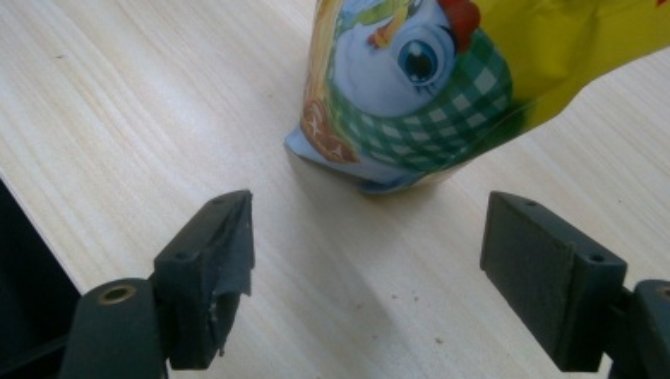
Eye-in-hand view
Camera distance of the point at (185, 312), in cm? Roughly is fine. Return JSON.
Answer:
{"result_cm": 6}
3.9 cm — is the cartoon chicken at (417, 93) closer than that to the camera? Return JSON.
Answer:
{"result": false}
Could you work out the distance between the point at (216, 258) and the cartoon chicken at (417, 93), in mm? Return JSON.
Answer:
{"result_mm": 58}
